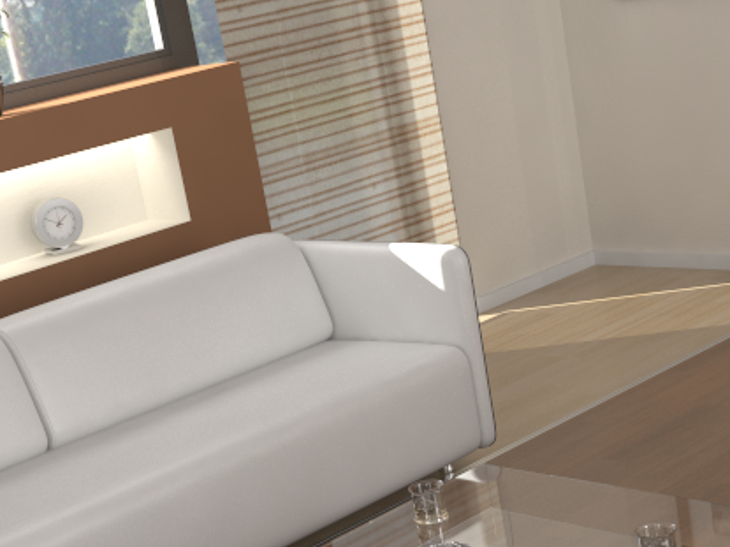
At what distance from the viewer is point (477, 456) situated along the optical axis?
464 centimetres

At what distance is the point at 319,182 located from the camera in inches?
225

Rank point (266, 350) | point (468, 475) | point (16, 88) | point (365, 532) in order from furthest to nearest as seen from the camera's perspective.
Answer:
point (16, 88), point (266, 350), point (468, 475), point (365, 532)

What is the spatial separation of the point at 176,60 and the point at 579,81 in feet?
6.23

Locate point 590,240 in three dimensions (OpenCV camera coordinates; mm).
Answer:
(973, -141, 6812)

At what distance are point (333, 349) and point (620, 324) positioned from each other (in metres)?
1.51

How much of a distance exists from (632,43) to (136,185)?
2202 millimetres

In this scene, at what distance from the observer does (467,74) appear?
246 inches

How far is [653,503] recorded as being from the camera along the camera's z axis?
326 cm

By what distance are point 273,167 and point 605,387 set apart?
1424 mm

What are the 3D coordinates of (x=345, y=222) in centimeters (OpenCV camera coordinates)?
(-7, -19, 582)

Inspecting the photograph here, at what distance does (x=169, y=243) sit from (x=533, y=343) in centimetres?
143

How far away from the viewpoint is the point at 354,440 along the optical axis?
163 inches

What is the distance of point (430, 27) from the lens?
6.10m

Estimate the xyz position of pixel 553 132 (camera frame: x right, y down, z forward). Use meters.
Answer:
(0.79, -0.58, 6.62)

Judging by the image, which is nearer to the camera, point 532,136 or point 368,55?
point 368,55

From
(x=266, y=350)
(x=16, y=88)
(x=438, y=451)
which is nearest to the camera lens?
(x=438, y=451)

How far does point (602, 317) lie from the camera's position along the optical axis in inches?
234

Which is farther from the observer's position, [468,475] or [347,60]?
[347,60]

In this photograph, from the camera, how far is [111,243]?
199 inches

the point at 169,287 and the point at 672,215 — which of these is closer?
the point at 169,287

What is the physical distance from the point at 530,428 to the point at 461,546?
179 centimetres

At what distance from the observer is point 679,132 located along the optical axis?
20.8ft
